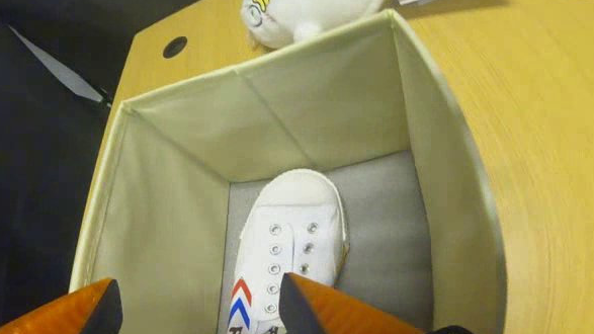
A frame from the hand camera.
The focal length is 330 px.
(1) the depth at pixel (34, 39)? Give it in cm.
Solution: Approx. 64.6 cm
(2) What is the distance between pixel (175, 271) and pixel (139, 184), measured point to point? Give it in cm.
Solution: Approx. 8.4 cm
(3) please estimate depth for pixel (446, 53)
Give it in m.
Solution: Approx. 0.324 m
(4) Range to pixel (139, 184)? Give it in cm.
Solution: Approx. 20.8 cm
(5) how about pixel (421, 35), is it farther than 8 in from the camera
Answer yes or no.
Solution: Yes
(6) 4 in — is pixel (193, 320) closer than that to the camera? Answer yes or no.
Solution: No
